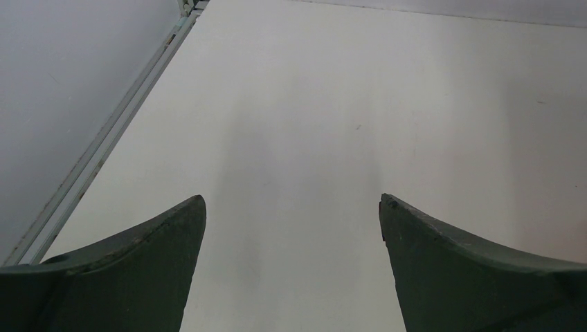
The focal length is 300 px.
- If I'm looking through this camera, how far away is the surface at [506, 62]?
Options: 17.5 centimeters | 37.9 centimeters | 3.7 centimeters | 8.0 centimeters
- 37.9 centimeters
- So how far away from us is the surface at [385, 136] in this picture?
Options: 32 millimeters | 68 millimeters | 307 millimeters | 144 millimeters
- 307 millimeters
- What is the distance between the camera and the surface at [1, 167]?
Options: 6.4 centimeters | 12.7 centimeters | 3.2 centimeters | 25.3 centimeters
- 25.3 centimeters
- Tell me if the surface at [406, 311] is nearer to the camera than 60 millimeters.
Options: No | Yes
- No
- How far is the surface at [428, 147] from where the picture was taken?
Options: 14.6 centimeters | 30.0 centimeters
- 30.0 centimeters
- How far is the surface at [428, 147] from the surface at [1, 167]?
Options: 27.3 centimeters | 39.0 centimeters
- 39.0 centimeters
